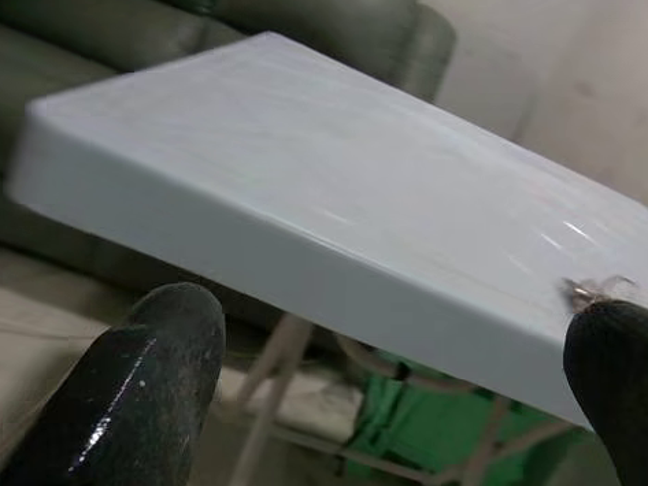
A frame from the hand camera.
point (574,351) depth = 3.8 inches.
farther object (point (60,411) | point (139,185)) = Point (139,185).
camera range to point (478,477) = 30.8 inches.
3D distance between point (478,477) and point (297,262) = 26.2 inches.
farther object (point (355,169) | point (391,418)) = Point (391,418).
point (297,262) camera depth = 10.3 inches.
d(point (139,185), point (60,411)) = 7.9 inches.
